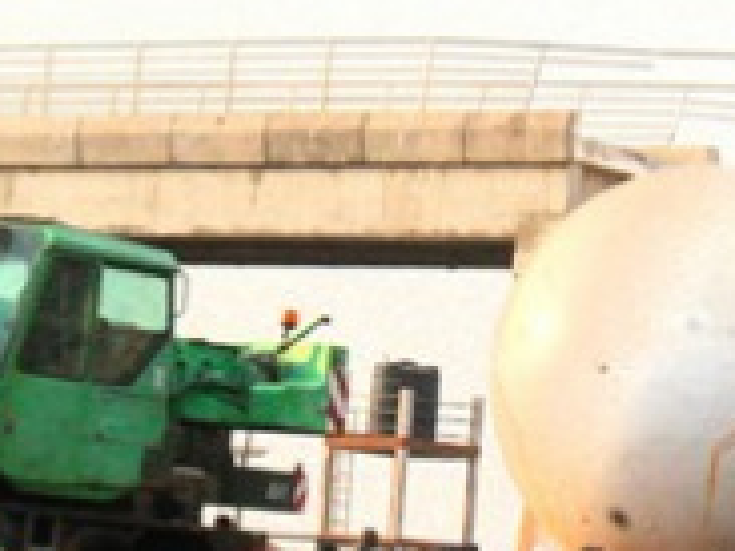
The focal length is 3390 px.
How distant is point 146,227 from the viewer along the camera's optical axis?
1326 inches

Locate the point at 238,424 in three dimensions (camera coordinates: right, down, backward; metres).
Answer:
(-0.93, 1.08, -24.69)

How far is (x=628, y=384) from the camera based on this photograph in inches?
978

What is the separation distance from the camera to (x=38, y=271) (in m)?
22.4

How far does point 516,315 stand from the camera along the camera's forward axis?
25772 millimetres

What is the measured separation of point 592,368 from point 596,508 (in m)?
1.16

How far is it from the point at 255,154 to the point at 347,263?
7.06 ft

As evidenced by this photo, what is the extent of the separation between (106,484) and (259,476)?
234 centimetres

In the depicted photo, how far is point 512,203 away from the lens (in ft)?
103

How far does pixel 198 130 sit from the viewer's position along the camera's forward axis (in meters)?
33.5

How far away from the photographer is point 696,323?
81.1 feet

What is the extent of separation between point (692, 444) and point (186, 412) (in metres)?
3.72

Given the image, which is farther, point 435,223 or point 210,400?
point 435,223

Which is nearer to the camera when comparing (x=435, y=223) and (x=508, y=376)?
(x=508, y=376)

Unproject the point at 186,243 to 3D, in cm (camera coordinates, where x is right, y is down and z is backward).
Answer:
(-180, -32, -3395)

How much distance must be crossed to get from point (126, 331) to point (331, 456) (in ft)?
44.7

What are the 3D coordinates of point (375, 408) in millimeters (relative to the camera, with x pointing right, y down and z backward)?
(83, 1374, -35105)

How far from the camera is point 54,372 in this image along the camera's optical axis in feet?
74.5

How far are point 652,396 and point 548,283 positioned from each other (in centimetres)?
131

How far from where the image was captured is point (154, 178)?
33.8 meters

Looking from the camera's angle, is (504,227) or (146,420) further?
(504,227)
